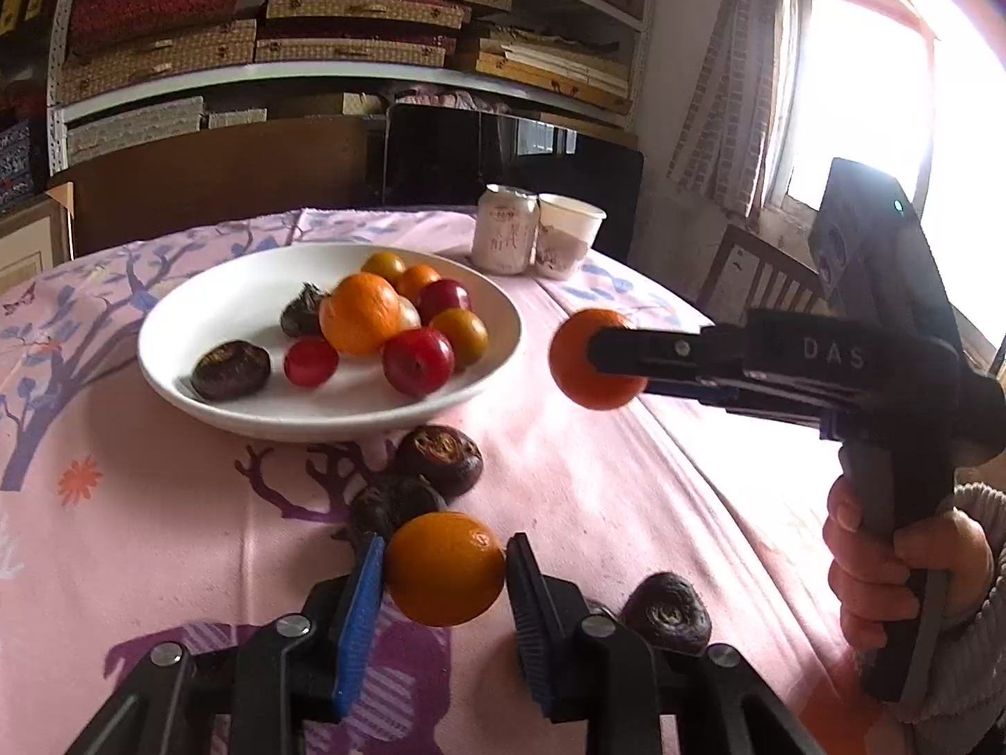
If this photo were rotated 180 degrees, would the white plate at (239, 298) end up right of centre?
1) yes
2) no
Answer:
1
Trimming the image upward from its lower edge, which of the paper cup or the large orange at (443, 561) is the last to be trimmed off?
1) the paper cup
2) the large orange
Answer:
1
Someone named the side of the paper cup that the big orange at (359, 316) is on and got it right. Which side did they name, right or left?
1) right
2) left
Answer:
2
If someone said the paper cup is nearer the camera than the big orange at (359, 316), would they be wrong or right?
1) wrong
2) right
Answer:
1
If the camera may only move in a straight line, which of the paper cup or the large orange at (443, 561) is the longer trip to bump?
1) the paper cup
2) the large orange
Answer:
1
